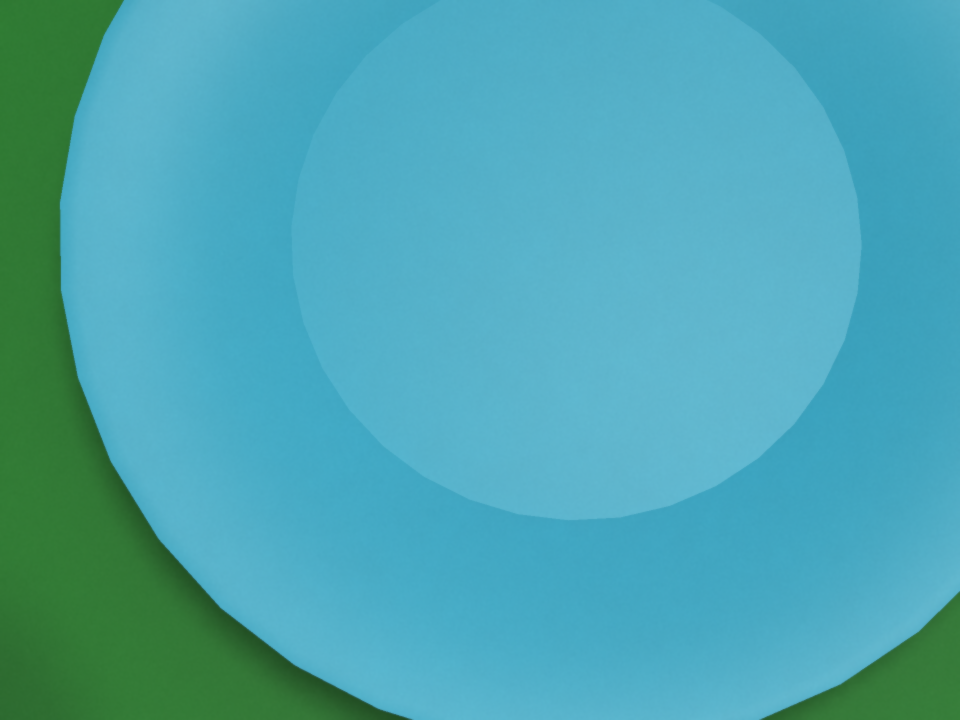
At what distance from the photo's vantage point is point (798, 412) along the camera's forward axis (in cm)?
34.1

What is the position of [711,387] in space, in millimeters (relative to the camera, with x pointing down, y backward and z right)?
(5, -342, 42)

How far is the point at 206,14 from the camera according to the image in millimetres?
347

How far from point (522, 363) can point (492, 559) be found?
0.120 ft

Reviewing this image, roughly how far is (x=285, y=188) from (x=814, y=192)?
9.8 cm

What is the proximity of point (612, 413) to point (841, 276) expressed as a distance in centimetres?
4.9

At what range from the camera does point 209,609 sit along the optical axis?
0.339 meters

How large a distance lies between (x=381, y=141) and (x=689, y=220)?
5.9 centimetres

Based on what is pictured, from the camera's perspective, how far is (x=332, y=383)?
343mm

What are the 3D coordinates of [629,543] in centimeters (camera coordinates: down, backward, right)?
(3.3, -33.4, 2.6)

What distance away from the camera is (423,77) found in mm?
354

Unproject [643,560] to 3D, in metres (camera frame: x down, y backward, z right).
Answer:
(0.035, -0.332, 0.029)

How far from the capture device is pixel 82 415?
1.136 feet

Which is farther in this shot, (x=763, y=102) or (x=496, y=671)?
(x=763, y=102)

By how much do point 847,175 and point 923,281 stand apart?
2.5 cm

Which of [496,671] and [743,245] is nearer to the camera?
[496,671]

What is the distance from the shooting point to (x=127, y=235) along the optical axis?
338 mm

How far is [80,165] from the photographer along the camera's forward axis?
0.338 metres

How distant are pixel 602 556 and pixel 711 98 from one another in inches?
3.48

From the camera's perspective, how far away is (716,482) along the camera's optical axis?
33.9cm

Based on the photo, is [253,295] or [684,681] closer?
[684,681]
